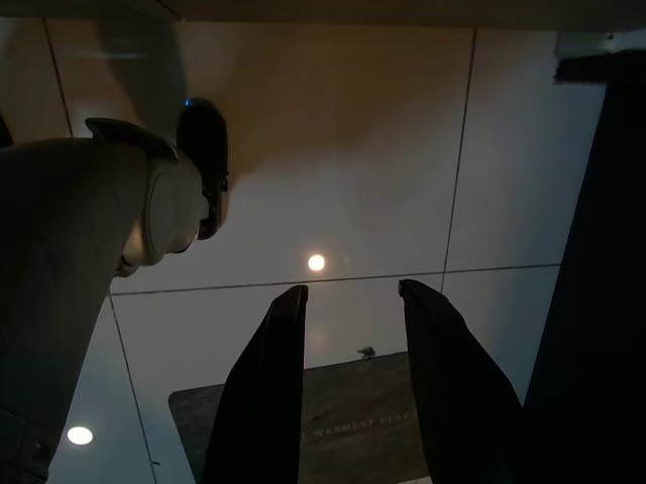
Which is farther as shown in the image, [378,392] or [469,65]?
[378,392]

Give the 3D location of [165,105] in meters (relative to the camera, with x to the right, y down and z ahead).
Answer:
(-0.201, -0.168, 0.523)

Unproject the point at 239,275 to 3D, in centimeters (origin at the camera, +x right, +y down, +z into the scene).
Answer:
(-12.7, 6.0, 62.9)

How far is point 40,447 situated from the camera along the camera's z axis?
12.1cm

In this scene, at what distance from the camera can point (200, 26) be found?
1.622ft

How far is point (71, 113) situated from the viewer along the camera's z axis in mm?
514

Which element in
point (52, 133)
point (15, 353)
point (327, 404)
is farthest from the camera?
point (327, 404)

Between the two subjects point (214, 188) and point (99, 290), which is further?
point (214, 188)

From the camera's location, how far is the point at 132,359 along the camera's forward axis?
0.659m

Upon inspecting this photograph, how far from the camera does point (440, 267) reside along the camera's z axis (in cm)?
66.2

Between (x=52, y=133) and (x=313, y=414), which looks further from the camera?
(x=313, y=414)

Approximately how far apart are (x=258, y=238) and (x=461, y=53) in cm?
37.9

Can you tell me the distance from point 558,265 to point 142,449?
0.787 metres

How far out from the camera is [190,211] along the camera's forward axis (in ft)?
1.116

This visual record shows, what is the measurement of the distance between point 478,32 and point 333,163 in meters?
0.256

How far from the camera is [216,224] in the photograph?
1.856 ft

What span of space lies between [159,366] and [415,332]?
67.2 cm

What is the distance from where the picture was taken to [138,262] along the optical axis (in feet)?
0.799

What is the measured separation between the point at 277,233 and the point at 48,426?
49.2 centimetres

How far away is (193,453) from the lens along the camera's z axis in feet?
2.439

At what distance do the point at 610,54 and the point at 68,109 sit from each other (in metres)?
0.692

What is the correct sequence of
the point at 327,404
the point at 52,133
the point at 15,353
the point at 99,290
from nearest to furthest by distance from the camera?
1. the point at 15,353
2. the point at 99,290
3. the point at 52,133
4. the point at 327,404

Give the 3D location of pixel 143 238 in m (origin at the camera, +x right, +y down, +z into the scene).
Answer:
(-0.102, 0.001, 0.234)
